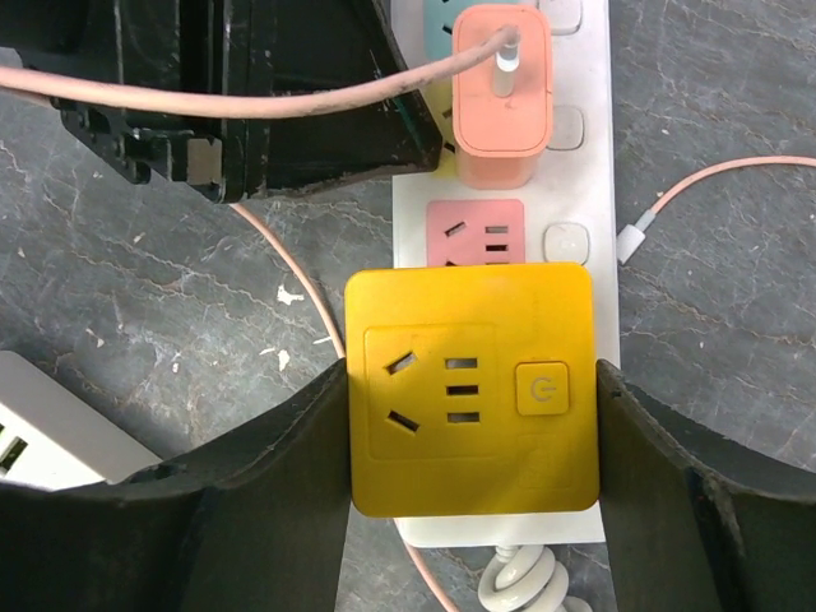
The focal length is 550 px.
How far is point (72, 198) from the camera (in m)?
0.217
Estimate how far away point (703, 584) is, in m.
0.073
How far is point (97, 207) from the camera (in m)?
0.217
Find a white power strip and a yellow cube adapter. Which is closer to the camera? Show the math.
White power strip: pixel (28, 436), depth ≈ 18.4 cm
Yellow cube adapter: pixel (467, 334), depth ≈ 12.6 cm
Comparison: 12.6 < 18.4
Answer: yellow cube adapter
